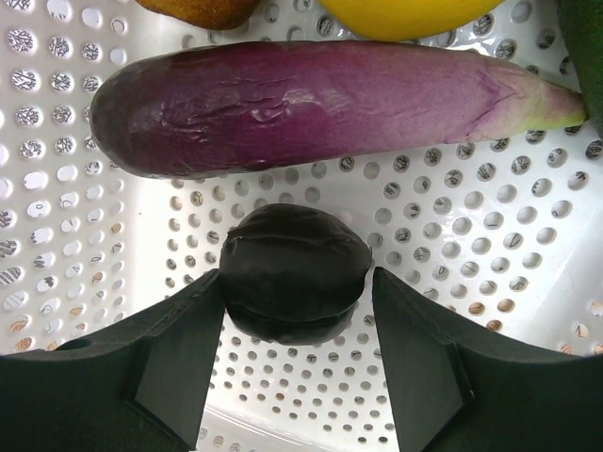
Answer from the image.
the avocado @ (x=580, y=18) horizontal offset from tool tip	right by 73 millimetres
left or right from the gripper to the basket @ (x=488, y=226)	right
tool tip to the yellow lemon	94 millimetres
